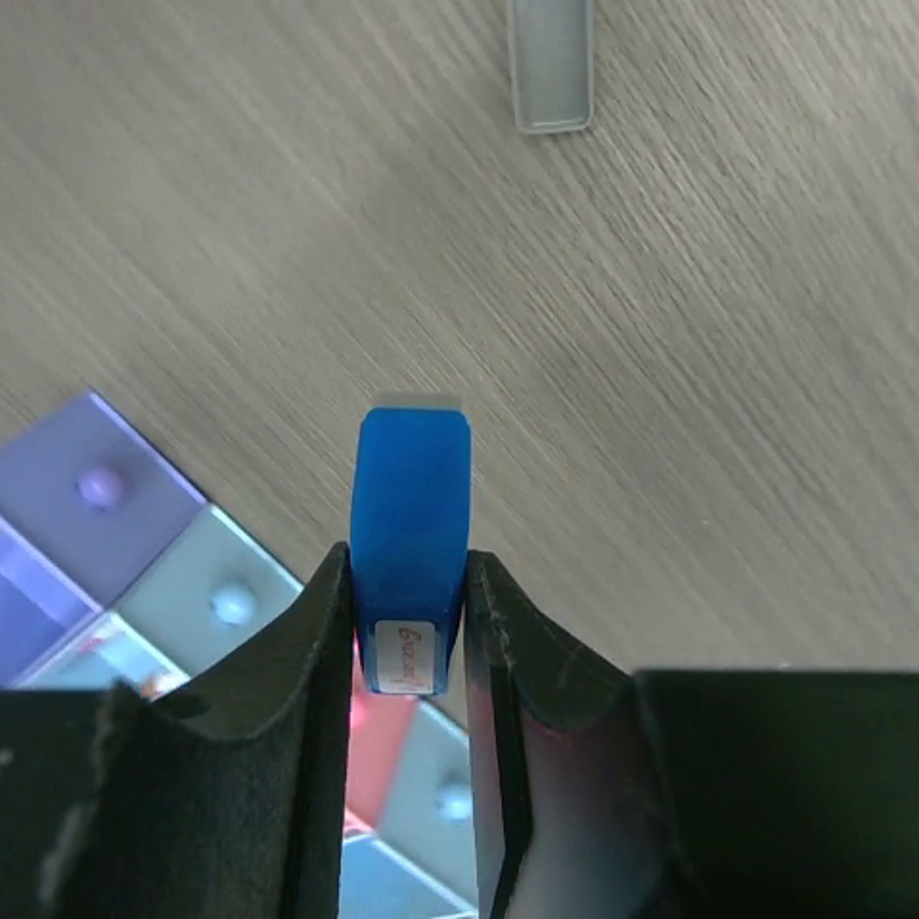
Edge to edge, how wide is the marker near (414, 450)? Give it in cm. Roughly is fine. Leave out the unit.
2
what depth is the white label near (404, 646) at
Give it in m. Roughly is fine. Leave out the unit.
0.14
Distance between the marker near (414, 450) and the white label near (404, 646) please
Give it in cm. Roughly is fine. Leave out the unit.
4
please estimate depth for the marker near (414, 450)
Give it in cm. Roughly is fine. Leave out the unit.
13
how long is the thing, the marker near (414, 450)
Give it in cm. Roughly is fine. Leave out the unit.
6
